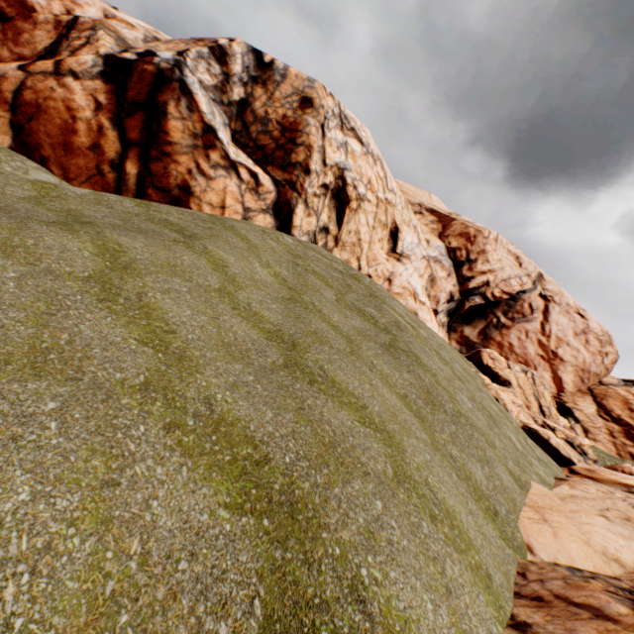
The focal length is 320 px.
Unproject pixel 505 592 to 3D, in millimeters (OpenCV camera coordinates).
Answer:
(3177, 4644, 5336)

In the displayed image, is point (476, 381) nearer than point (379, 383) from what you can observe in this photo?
No

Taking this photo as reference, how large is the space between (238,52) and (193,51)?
3.11 m

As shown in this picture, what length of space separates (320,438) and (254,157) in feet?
66.7

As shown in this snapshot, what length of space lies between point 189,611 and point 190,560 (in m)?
0.38

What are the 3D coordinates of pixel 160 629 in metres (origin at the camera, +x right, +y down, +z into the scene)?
(-1.26, 2.53, 2.56)

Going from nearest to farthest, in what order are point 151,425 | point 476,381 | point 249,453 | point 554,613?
point 151,425 → point 249,453 → point 554,613 → point 476,381

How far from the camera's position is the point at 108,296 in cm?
599

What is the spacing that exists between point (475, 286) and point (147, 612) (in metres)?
37.8

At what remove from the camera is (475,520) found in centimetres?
651

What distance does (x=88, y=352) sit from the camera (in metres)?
4.54

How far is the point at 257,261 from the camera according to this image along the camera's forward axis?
12.6 meters

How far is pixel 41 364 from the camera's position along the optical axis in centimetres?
398

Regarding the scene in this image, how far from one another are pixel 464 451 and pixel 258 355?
6.43m

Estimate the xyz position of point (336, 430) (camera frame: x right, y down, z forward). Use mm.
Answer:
(337, 1981, 5535)

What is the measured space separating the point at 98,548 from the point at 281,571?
5.60 ft

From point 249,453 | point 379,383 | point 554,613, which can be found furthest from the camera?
point 379,383

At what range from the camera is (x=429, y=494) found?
5582mm

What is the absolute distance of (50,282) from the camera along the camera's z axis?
549 centimetres

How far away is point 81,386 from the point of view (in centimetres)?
393

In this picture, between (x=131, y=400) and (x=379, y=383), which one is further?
(x=379, y=383)

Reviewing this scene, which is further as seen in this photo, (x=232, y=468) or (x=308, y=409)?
(x=308, y=409)

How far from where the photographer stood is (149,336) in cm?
555
